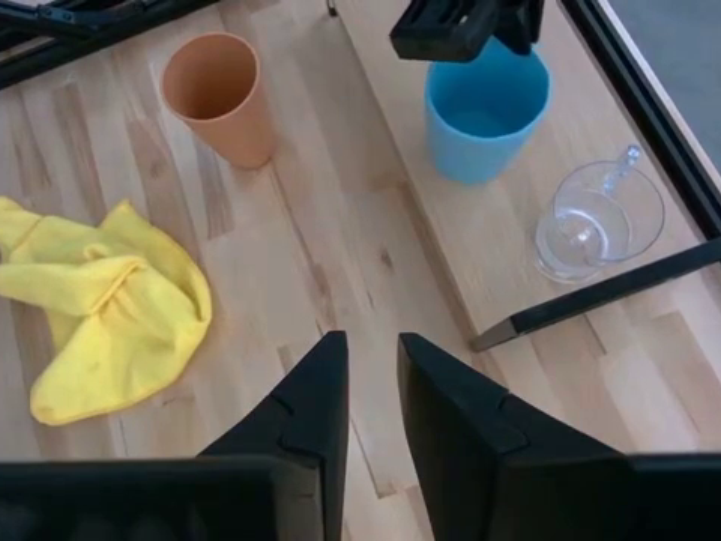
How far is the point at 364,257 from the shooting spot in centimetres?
47.8

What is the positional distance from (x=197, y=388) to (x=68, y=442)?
0.135 metres

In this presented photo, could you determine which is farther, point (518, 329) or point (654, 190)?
point (654, 190)

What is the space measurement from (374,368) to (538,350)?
14.7 centimetres

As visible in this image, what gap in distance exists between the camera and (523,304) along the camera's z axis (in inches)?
16.20

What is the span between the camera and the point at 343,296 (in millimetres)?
470

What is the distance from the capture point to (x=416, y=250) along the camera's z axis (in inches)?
18.72

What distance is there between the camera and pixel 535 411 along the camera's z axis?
0.242 feet

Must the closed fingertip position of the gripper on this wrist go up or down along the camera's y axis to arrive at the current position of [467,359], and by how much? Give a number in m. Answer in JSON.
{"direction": "down", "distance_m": 0.062}

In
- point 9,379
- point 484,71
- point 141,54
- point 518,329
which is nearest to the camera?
point 518,329

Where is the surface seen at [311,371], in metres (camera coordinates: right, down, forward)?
(-0.008, 0.017, 0.084)

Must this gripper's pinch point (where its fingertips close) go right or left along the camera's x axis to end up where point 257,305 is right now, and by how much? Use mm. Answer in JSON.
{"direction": "left", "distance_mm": 105}

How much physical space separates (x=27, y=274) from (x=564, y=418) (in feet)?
1.644

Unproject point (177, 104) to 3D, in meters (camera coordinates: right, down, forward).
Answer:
(-0.156, -0.141, 0.410)

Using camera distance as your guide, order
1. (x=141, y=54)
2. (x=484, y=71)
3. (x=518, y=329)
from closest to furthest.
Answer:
(x=518, y=329), (x=484, y=71), (x=141, y=54)

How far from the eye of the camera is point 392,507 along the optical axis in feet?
1.385

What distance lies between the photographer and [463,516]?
7.4cm

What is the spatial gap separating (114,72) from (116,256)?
24.0 centimetres

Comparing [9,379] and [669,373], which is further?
[9,379]

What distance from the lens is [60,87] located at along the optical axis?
553 mm

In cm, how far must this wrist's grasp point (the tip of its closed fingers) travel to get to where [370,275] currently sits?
36.4

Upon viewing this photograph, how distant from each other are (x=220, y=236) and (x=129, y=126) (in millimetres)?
174

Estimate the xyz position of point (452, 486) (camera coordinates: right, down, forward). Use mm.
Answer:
(14, 34, 77)

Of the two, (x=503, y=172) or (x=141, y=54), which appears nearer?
(x=503, y=172)

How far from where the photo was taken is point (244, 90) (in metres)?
0.457

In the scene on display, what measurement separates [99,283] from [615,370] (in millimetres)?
471

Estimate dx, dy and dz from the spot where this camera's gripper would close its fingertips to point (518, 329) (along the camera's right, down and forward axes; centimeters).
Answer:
(8.2, 1.4, 16.5)
